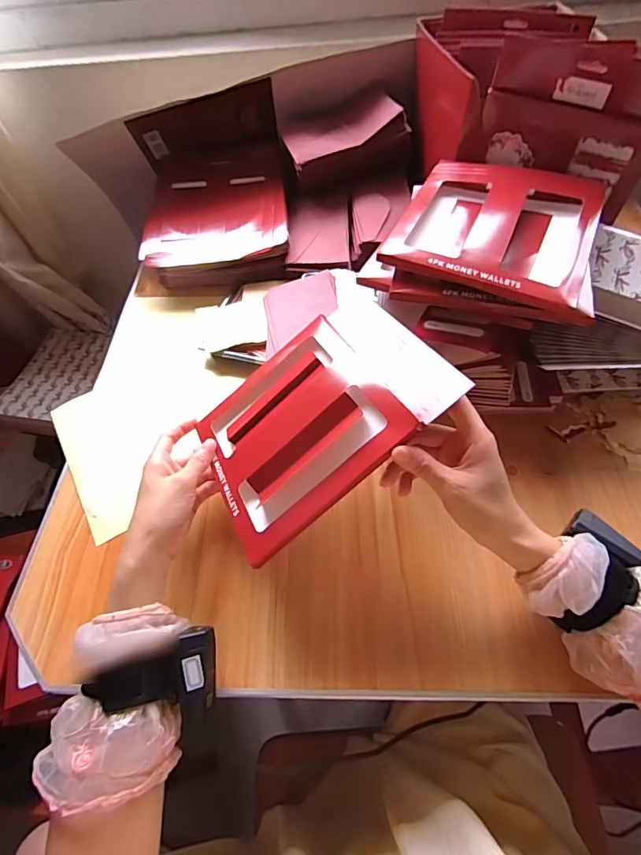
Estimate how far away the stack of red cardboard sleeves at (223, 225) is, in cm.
75.3
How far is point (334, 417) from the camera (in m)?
0.43
